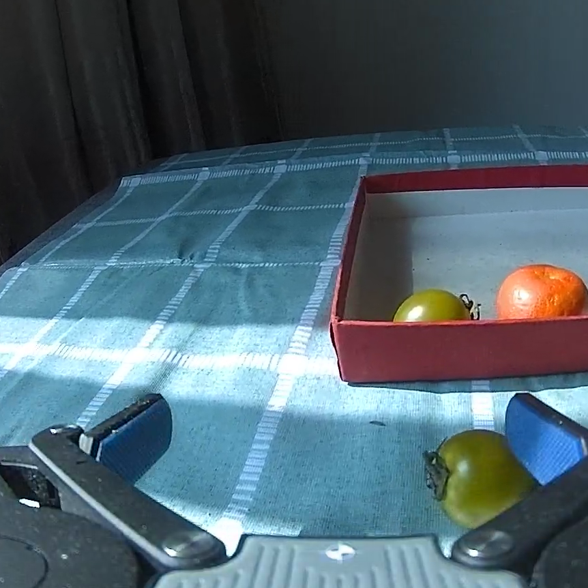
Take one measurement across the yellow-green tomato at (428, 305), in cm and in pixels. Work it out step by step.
Physical size ≈ 2.9 cm
Edge pixels: (400, 305), (466, 305)
Size in pixels = 466 - 400 = 66 px
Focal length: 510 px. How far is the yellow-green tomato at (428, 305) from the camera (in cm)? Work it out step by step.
Depth = focal length × physical size / size in pixels = 510 × 2.9 / 66 = 22.4 cm
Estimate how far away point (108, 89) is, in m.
0.77
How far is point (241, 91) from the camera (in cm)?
119.5
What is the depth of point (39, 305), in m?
0.32
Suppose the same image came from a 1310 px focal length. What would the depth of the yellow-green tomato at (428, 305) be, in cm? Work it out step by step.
Depth = focal length × physical size / size in pixels = 1310 × 2.9 / 66 = 57.6 cm
